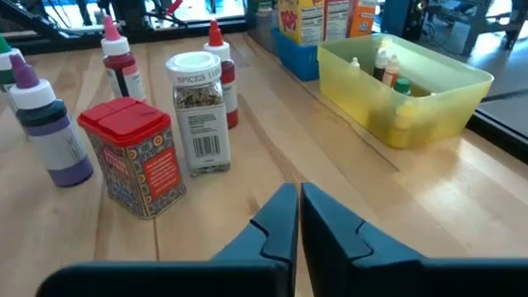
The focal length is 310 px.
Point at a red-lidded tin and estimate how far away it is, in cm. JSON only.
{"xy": [126, 125], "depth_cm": 22.4}
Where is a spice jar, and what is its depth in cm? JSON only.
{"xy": [193, 67], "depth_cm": 24.4}
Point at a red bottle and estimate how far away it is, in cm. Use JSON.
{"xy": [216, 43], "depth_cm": 31.9}
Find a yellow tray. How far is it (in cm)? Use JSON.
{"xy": [408, 121], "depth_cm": 31.3}
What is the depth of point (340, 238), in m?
0.069
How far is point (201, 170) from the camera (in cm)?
29.8
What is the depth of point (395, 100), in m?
0.306
